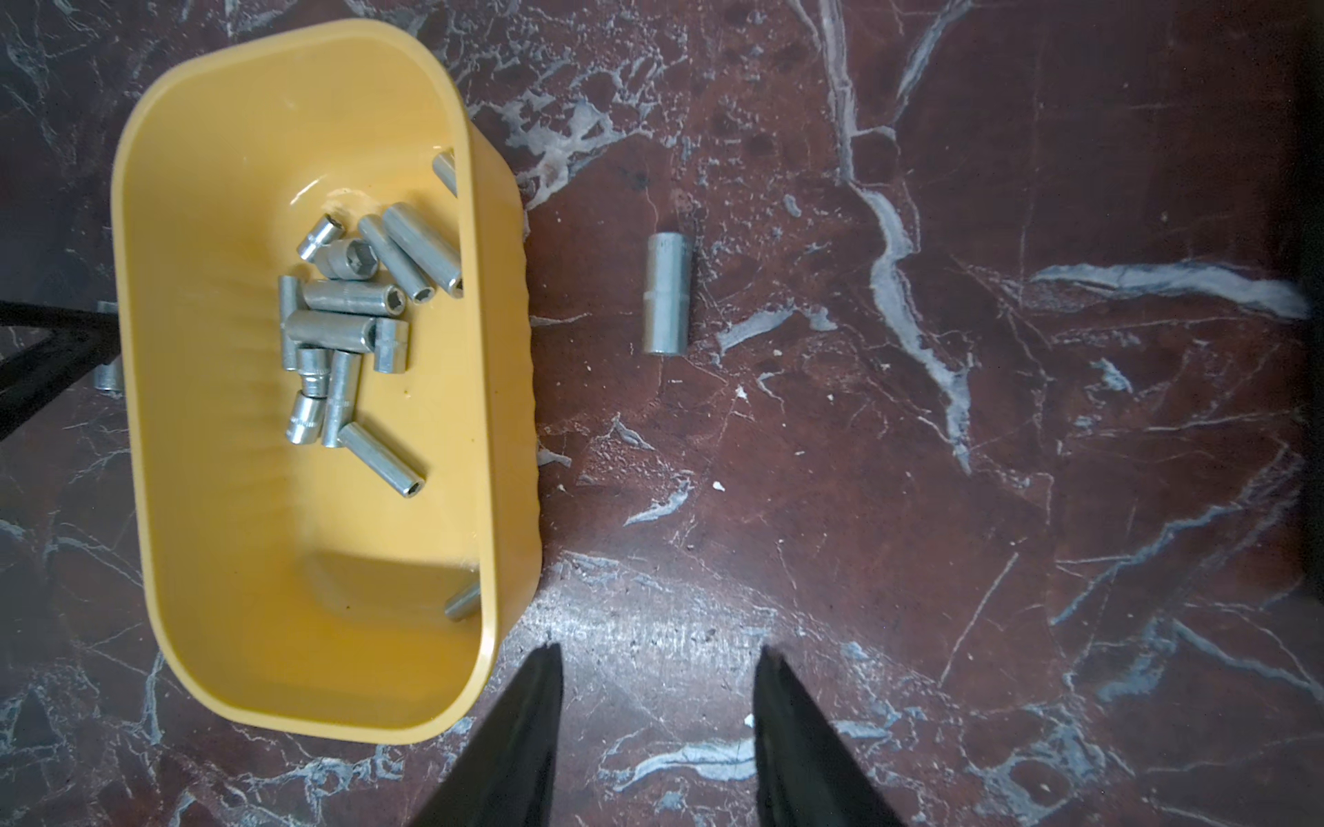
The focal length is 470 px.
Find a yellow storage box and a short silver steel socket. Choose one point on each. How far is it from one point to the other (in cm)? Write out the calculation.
Yellow storage box: at (301, 573), depth ≈ 24.6 cm
Short silver steel socket: at (365, 446), depth ≈ 23.2 cm
Difference in the image plane ≈ 7.7 cm
Depth difference = 24.6 - 23.2 = 1.4 cm
Total distance = sqrt(difference in the image plane^2 + depth difference^2) = sqrt(7.7^2 + 1.4^2) = 7.8 cm
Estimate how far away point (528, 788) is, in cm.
7.5
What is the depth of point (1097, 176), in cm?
17.4
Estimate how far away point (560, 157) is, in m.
0.218
